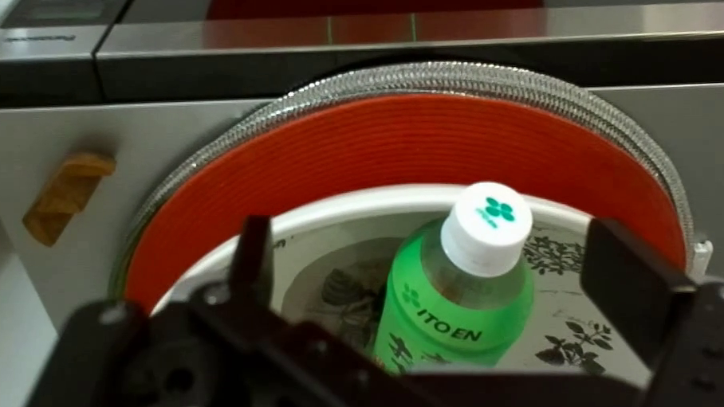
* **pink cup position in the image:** Not visible
